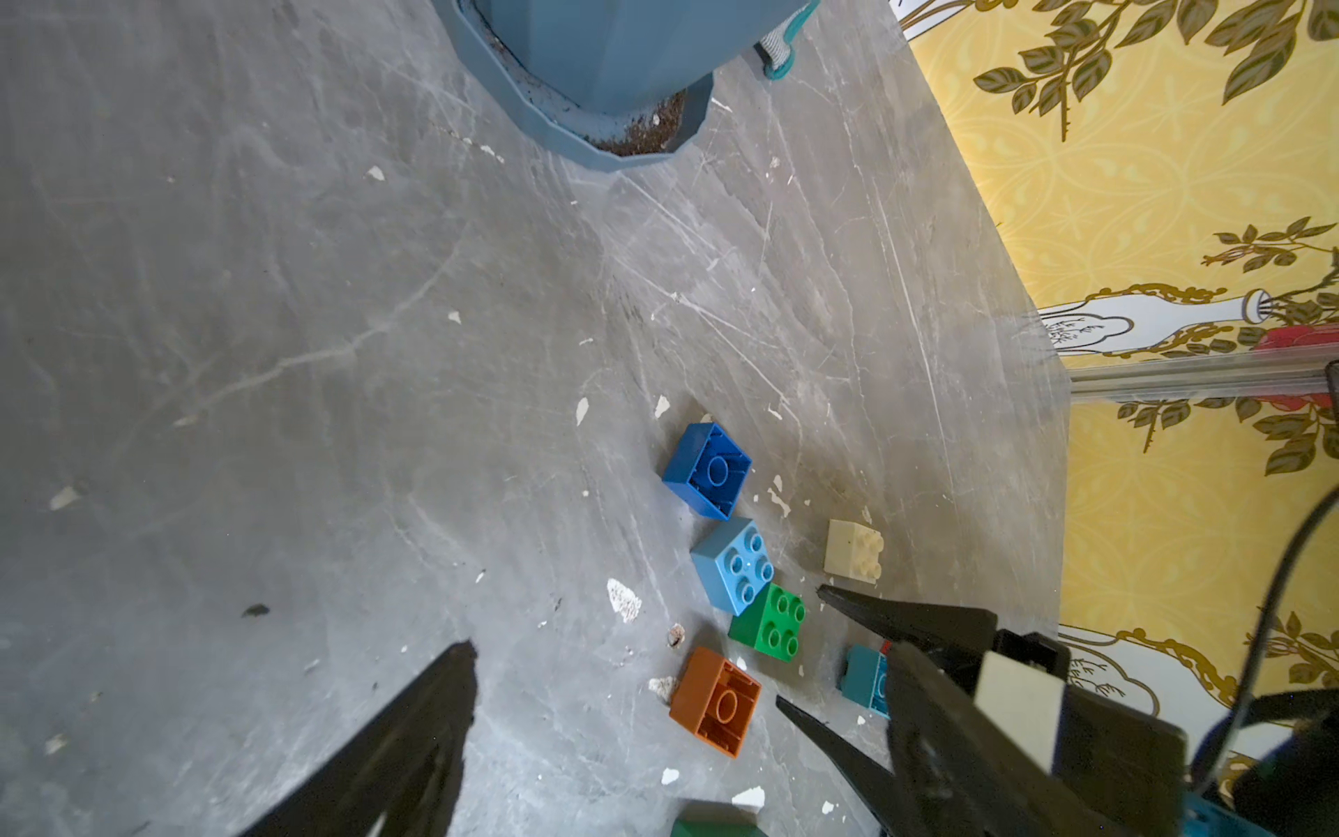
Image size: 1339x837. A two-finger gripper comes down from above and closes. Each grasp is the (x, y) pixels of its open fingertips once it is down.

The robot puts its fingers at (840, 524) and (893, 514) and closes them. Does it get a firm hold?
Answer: No

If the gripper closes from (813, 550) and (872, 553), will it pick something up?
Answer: Yes

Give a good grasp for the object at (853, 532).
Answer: [[829, 603], [858, 506]]

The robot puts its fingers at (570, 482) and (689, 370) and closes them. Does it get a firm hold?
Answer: No

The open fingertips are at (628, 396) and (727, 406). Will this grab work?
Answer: No

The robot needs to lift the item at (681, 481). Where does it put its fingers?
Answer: [[635, 520], [741, 425]]

